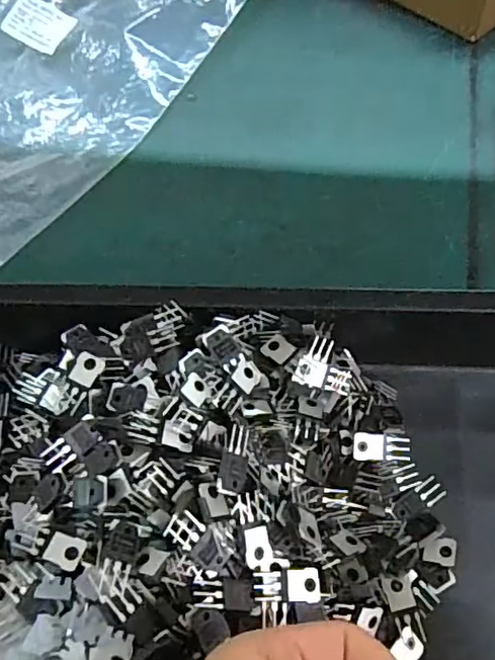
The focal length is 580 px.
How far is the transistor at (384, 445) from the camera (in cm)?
34.7
